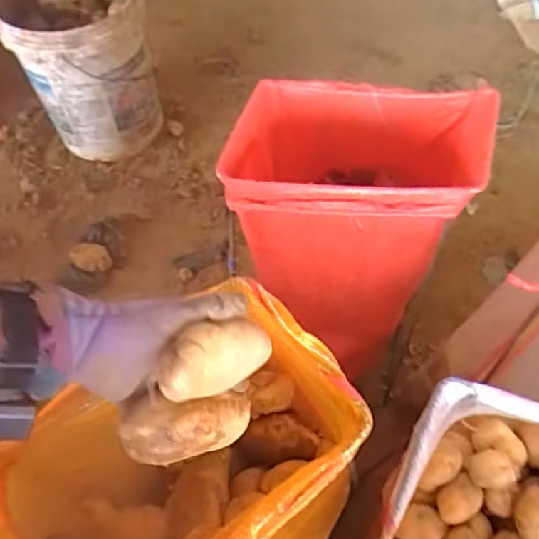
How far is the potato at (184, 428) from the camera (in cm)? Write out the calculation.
Opposite edges: (118, 426), (247, 427)
Actual size ≈ 10.1 cm
Apparent size = √((247 - 118)² + (427 - 426)²) = 129 px
Focal length ≈ 570 px
Distance from the camera = focal length · actual size / apparent size = 570 · 10.1 / 129 = 44.6 cm
